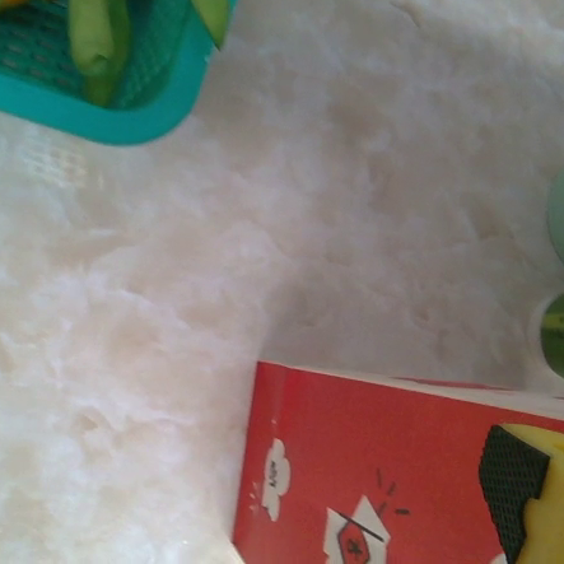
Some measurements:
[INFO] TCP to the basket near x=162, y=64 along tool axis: 16.6 centimeters.
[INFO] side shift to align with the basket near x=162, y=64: 3.3 centimeters to the left.
